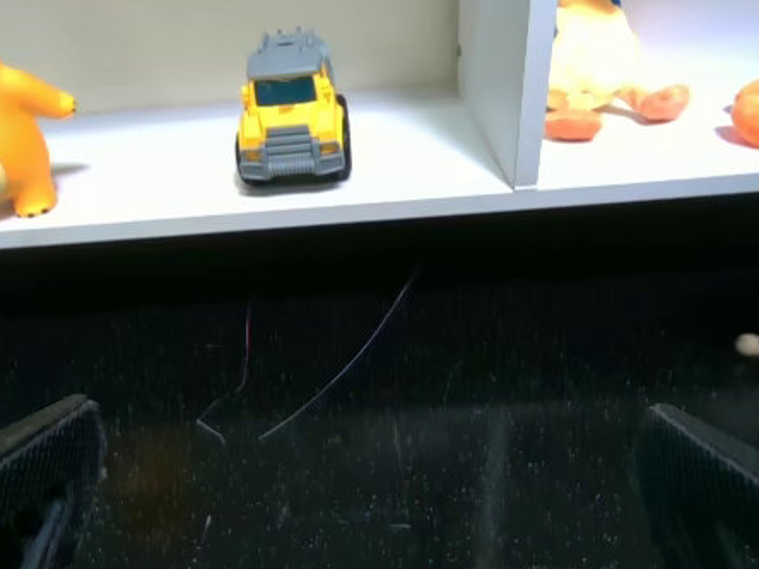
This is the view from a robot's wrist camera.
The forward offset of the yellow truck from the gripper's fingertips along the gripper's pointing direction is 0.23 meters.
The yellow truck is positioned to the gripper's left.
